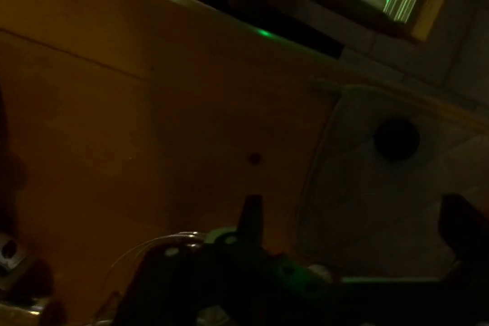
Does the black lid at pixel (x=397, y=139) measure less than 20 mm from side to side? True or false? False.
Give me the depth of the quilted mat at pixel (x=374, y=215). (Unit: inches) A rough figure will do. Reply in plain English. Along the camera's viewing axis, the quilted mat at pixel (x=374, y=215) is 16 in out.
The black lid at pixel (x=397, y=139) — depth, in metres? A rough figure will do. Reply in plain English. The black lid at pixel (x=397, y=139) appears at a camera distance of 0.37 m.
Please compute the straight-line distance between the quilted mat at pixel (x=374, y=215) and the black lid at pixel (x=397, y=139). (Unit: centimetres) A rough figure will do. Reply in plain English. A string stretched from the quilted mat at pixel (x=374, y=215) to the black lid at pixel (x=397, y=139) would measure 9 cm.
